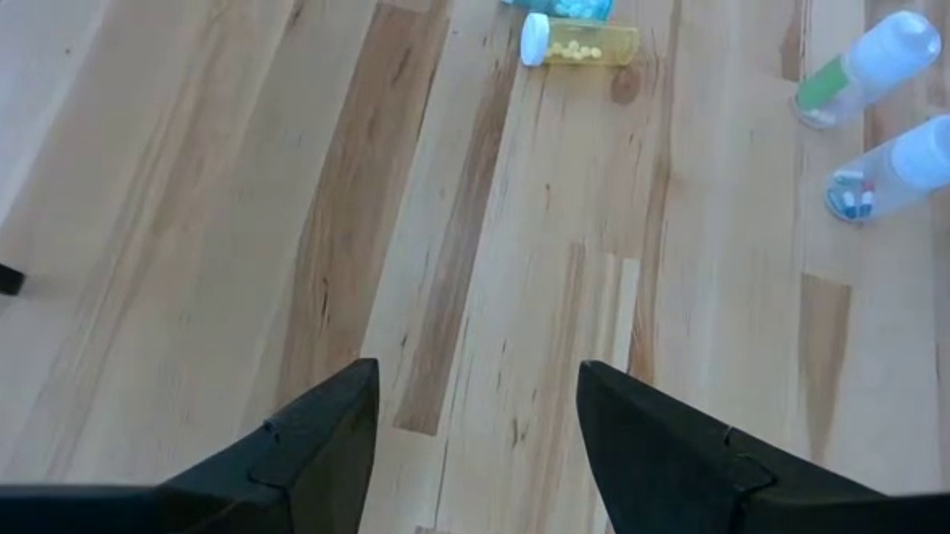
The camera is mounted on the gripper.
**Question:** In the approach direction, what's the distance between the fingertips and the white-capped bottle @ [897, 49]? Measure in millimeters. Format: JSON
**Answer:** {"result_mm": 190}

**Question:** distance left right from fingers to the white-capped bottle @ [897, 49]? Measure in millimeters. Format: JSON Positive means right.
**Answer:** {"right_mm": 218}

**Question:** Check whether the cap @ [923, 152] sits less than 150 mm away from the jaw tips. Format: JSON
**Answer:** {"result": false}

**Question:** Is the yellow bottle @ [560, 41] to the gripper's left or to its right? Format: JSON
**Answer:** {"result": "right"}

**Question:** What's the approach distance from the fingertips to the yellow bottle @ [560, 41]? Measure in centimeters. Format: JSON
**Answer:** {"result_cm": 23.5}

